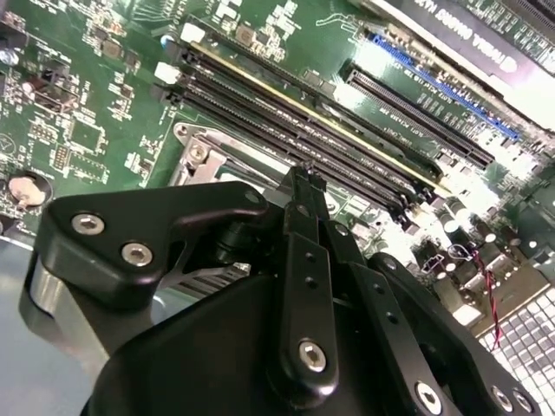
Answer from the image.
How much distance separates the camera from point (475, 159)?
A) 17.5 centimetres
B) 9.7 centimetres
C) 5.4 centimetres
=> A) 17.5 centimetres
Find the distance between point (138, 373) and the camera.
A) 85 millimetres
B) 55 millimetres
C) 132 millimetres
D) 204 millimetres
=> B) 55 millimetres
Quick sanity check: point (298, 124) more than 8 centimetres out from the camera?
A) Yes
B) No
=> A) Yes
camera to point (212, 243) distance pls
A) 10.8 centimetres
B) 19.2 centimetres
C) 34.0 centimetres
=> A) 10.8 centimetres
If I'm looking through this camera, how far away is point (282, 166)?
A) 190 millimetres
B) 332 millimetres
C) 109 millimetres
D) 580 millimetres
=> A) 190 millimetres
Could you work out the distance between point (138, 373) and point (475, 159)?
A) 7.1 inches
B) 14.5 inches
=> A) 7.1 inches
